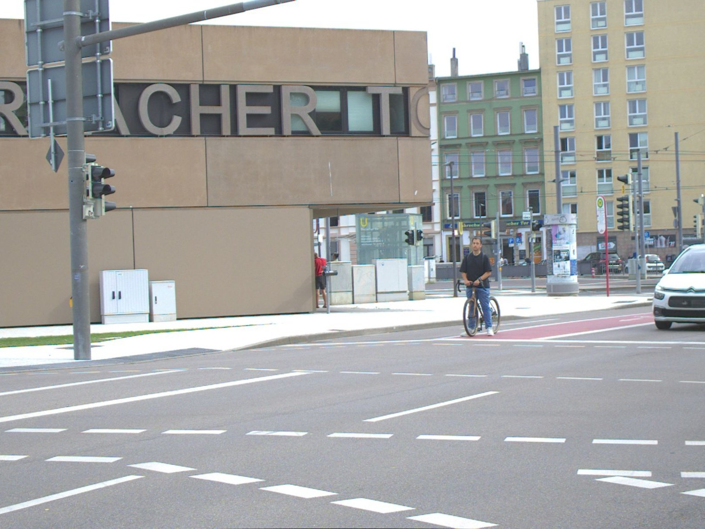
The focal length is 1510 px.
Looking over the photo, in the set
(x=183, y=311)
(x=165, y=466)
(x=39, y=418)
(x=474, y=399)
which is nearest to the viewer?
(x=165, y=466)

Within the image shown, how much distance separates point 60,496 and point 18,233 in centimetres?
2810

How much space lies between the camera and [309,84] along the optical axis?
39.8 meters

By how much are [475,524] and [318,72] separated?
105ft

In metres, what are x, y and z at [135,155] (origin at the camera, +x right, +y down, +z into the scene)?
(-5.45, -2.72, 37.90)

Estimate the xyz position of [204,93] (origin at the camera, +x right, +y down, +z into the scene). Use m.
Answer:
(-3.80, -4.35, 38.65)

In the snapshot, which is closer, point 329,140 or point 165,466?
point 165,466

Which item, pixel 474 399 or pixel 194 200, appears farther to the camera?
pixel 194 200

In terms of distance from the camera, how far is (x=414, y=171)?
4085 cm

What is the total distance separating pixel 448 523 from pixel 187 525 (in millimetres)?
1458

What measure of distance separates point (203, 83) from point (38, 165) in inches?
189

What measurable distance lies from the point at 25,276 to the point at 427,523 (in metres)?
29.6

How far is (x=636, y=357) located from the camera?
21.3m

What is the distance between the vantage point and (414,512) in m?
8.77

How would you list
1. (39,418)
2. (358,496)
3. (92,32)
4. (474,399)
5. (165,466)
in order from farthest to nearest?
(92,32), (474,399), (39,418), (165,466), (358,496)

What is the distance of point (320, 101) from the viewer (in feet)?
131

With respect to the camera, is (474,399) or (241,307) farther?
(241,307)

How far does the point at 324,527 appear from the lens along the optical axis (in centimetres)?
828

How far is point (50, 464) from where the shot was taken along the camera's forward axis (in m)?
10.8

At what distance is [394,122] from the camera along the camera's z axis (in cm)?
4077

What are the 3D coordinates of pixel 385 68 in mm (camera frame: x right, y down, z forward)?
(882, -5223, 40589)

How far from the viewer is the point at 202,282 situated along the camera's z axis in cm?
3856

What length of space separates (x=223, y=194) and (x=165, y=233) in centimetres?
184
